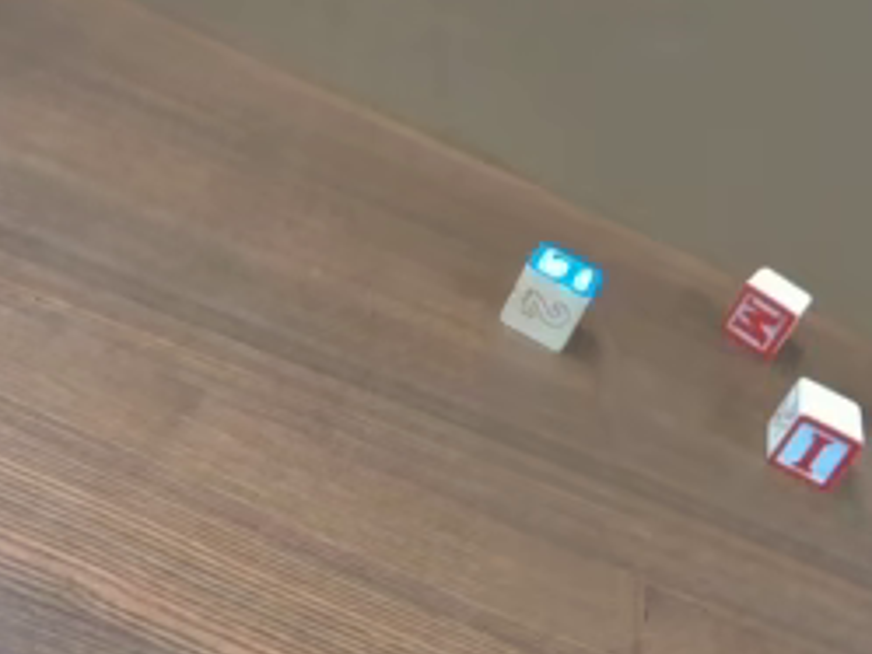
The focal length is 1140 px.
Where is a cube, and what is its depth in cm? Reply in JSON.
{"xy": [558, 285], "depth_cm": 48.2}
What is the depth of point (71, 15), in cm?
57.6
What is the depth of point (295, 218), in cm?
49.7
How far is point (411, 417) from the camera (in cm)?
41.4
